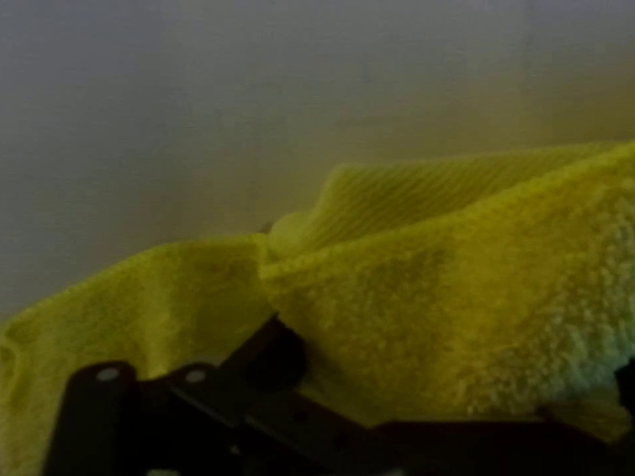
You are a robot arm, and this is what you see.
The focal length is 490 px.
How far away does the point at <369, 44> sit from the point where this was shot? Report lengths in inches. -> 5.0 inches
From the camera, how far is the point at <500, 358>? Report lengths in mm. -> 108 millimetres
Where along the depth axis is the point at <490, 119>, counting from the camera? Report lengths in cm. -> 13.2 centimetres
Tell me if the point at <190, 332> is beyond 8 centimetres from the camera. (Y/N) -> Y
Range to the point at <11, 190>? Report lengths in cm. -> 14.2 centimetres
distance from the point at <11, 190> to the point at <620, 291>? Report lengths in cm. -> 16.0 centimetres
